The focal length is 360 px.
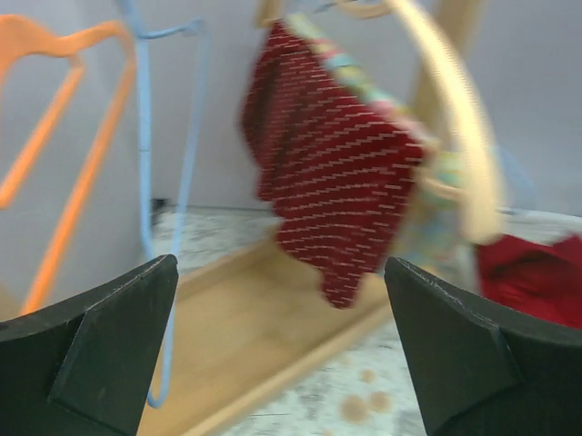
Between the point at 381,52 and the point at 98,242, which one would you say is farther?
the point at 98,242

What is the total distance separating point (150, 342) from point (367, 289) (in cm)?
55.8

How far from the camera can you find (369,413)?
510 mm

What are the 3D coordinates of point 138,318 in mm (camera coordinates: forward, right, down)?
(112, -46, 31)

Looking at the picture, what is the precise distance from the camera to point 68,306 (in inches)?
3.53

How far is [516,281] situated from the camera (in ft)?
1.685

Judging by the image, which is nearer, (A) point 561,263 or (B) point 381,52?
(A) point 561,263

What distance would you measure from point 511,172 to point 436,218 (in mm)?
482

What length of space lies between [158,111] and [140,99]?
0.035 m

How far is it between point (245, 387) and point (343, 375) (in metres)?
0.150

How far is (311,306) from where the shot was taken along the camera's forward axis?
616 mm

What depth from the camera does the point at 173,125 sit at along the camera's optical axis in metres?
0.645

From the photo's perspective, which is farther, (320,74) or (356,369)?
(356,369)

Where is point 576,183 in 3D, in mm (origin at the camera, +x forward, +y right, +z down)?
(716, 594, -76)

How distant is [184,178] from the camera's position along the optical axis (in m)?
0.741

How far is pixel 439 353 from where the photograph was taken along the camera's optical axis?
0.325 feet

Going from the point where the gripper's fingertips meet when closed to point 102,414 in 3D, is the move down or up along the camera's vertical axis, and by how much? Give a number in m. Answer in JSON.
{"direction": "down", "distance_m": 0.032}

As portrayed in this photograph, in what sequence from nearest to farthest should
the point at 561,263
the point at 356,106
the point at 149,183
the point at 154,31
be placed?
the point at 356,106 < the point at 561,263 < the point at 154,31 < the point at 149,183

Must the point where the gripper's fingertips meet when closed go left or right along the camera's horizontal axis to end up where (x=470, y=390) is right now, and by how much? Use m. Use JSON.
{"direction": "right", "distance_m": 0.045}

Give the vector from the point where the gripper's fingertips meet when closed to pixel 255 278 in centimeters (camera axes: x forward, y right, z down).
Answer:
(50.5, -5.1, 8.7)

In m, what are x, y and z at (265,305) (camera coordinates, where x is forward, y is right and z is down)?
(0.617, -0.032, 0.146)

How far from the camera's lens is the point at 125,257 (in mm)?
701

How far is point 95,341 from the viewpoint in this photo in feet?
0.285

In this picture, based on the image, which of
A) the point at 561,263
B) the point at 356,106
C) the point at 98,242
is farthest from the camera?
the point at 98,242

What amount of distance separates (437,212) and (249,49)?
0.378m

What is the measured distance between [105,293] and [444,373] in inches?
3.79

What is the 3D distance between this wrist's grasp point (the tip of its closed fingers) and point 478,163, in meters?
0.145
